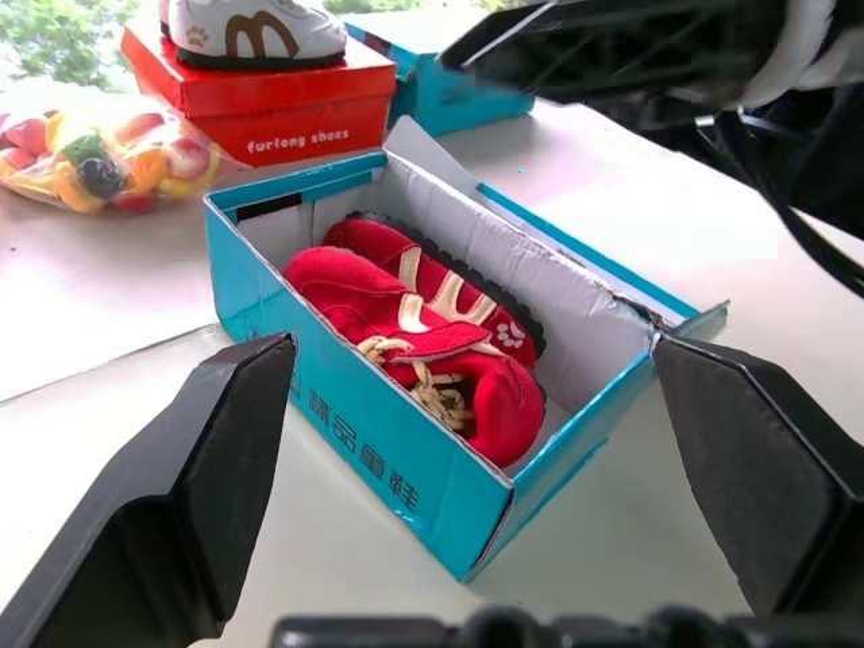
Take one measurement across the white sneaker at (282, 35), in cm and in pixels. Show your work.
Actual size ≈ 13.6 cm
Edges: (172, 35), (346, 35)
Size in pixels = 346 - 172 = 174 px
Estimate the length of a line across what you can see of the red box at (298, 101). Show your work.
Actual size ≈ 19.8 cm
Edges: (139, 87), (386, 110)
Size in pixels = √((386 - 139)² + (110 - 87)²) = 248 px
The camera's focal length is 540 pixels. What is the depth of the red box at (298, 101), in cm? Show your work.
Distance = focal length · actual size / size in pixels = 540 · 19.8 / 248 = 43.1 cm
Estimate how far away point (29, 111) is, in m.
0.346
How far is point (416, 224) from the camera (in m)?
0.316
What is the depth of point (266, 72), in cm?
39.9
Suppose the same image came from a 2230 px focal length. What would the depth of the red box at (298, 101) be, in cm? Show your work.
Distance = focal length · actual size / size in pixels = 2230 · 19.8 / 248 = 178.0 cm
